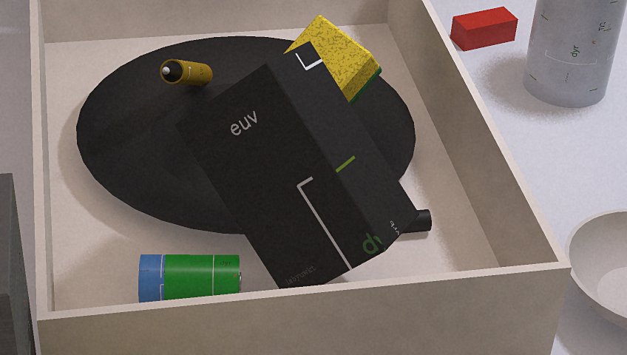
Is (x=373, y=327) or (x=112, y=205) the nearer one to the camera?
(x=373, y=327)

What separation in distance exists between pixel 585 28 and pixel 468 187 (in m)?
0.16

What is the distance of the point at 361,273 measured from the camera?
0.78 metres

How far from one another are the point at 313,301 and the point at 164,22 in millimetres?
400

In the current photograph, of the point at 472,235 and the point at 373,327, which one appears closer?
the point at 373,327

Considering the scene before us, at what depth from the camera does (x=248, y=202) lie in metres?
0.72

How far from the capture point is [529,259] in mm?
739

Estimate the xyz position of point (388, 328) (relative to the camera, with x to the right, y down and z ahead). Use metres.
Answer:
(0.043, 0.086, 0.691)

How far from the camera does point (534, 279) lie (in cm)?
69.0

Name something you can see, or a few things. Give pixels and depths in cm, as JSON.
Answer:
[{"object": "battery", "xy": [187, 276], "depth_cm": 72.9}, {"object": "block", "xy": [483, 28], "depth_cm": 100.5}]

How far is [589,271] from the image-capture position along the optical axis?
0.79 metres

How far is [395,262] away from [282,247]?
103 mm

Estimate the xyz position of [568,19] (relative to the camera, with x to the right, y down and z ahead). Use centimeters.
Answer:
(19.2, -11.9, 90.7)

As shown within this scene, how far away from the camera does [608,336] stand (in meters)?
0.75

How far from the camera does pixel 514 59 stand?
3.297 feet

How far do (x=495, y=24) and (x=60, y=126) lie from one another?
1.214 ft

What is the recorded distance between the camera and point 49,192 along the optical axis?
2.660 feet
